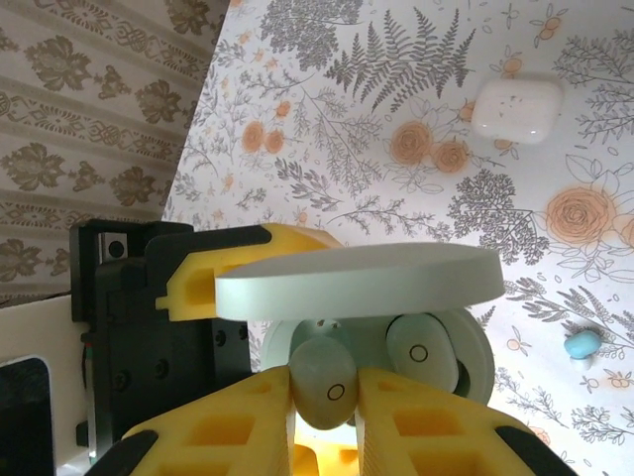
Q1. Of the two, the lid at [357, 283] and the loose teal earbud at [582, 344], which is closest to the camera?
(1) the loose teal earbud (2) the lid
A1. (2)

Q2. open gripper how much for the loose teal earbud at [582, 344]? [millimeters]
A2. 20 millimeters.

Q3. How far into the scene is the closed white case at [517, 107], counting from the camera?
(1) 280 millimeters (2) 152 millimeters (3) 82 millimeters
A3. (1)

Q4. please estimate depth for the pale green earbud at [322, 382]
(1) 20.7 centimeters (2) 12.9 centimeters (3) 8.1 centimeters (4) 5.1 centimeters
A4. (3)

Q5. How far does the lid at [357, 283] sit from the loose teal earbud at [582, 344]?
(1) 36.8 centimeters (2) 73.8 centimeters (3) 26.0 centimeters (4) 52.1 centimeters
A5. (3)

